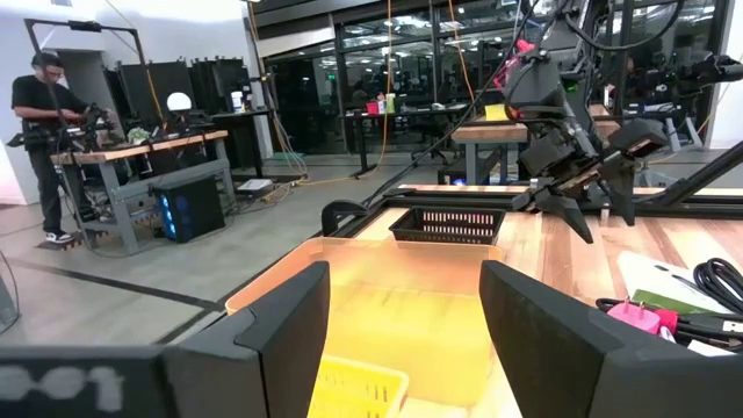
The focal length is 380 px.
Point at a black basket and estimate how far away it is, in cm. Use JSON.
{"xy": [483, 222], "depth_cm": 63.8}
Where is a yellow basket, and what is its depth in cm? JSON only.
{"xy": [360, 388], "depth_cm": 28.2}
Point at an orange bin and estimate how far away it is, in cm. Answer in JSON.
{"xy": [406, 323], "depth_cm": 42.0}
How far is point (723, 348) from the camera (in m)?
0.30
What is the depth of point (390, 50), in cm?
464.2
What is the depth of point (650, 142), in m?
0.42
